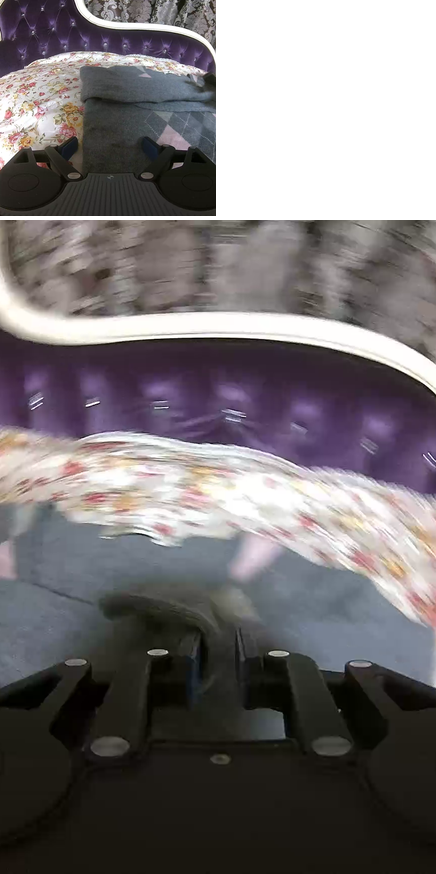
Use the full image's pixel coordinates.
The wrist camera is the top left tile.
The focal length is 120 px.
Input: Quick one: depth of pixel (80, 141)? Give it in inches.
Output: around 5.3 inches
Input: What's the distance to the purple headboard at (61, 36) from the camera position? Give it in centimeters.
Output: around 46.7 centimeters
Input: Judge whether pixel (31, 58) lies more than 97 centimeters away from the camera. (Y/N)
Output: N
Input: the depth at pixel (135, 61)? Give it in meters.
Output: around 0.404 meters
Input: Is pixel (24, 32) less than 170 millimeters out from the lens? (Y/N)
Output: N
